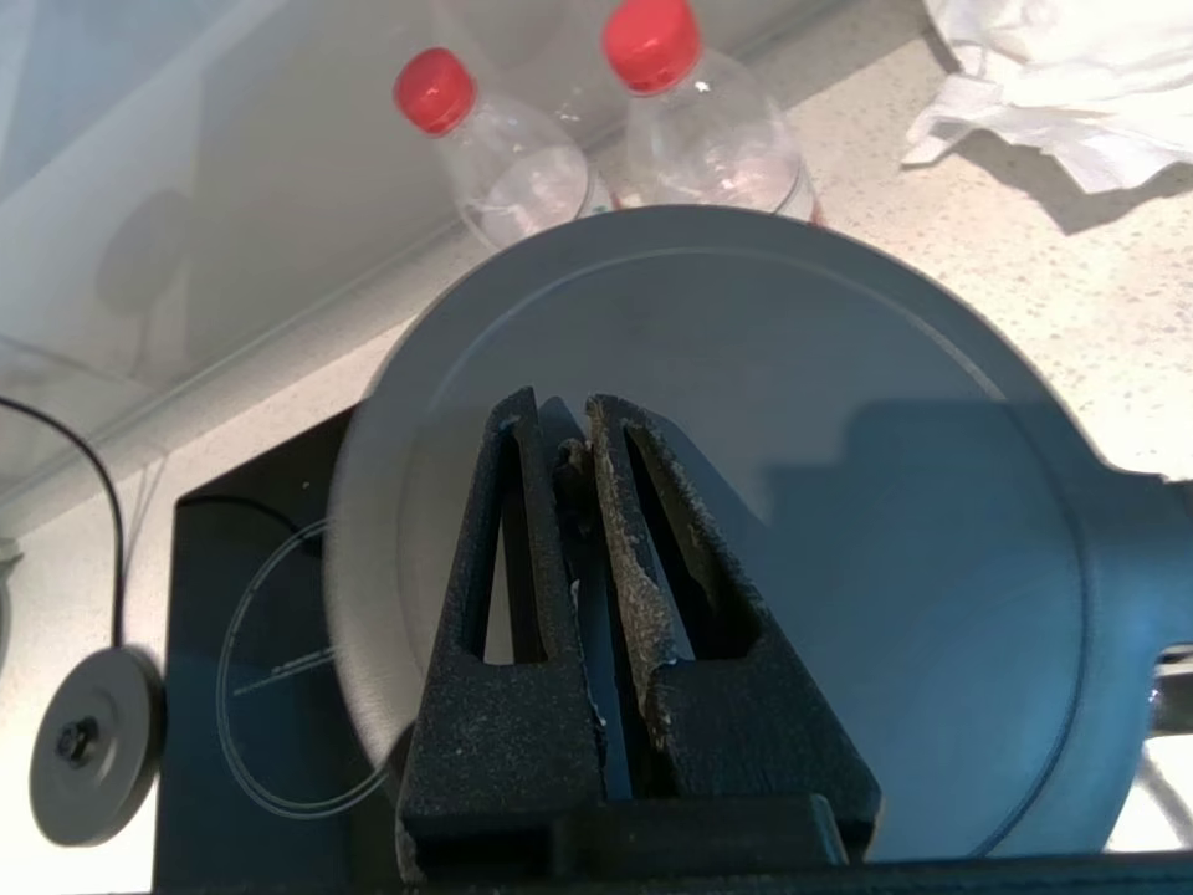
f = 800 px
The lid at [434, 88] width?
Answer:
About 3.1 centimetres
